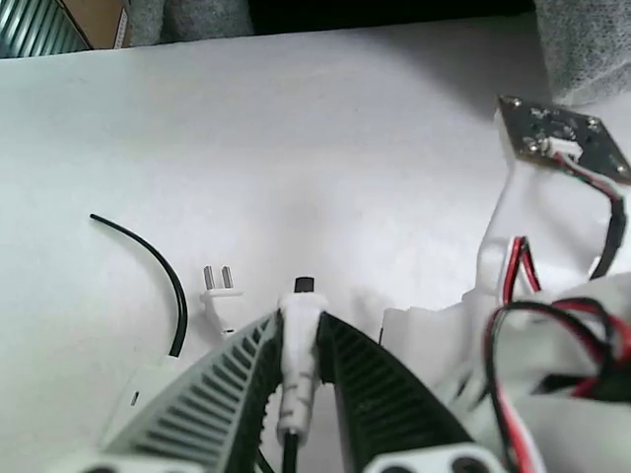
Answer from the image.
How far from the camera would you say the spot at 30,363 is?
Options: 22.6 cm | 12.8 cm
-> 22.6 cm
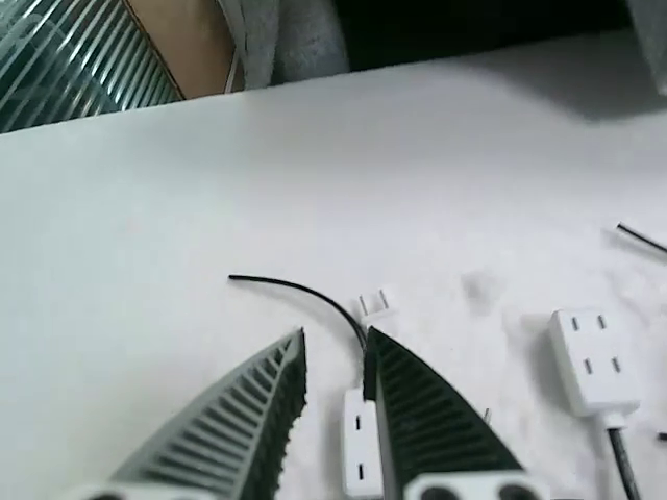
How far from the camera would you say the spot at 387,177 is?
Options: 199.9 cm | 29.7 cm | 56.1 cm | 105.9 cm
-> 29.7 cm
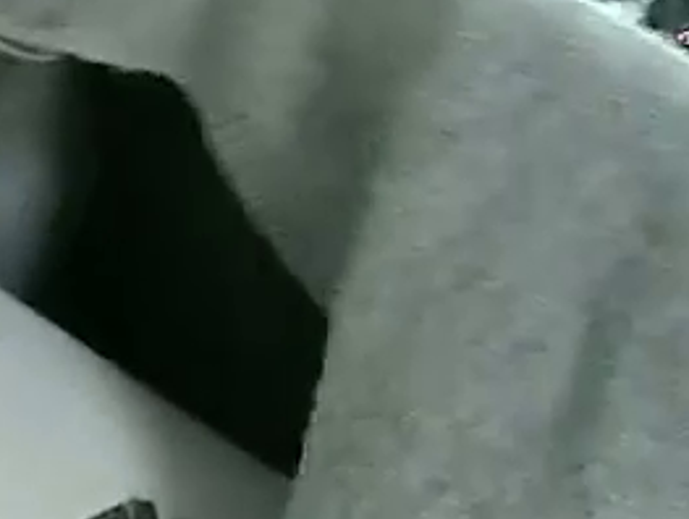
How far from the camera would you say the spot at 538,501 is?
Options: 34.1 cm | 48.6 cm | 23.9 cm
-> 34.1 cm
